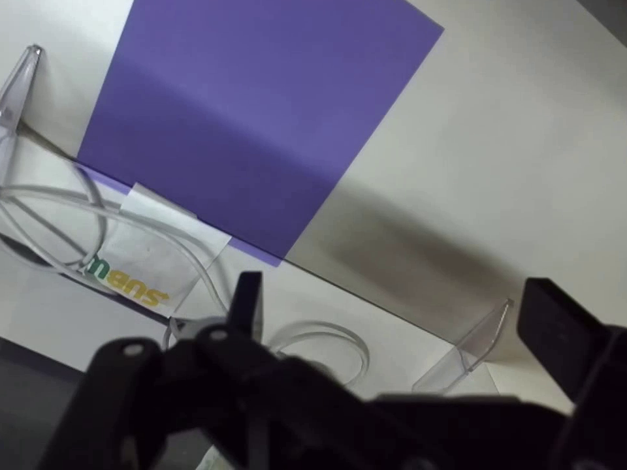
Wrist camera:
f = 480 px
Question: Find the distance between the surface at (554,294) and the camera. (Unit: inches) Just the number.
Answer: 6

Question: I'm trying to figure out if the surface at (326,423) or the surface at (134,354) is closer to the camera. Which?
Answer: surface at (326,423)

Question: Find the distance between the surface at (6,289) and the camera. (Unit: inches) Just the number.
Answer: 25

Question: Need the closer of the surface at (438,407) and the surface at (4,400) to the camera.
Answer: surface at (438,407)

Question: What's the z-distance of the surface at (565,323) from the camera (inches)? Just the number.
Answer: 5

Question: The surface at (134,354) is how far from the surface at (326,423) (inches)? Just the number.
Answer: 2

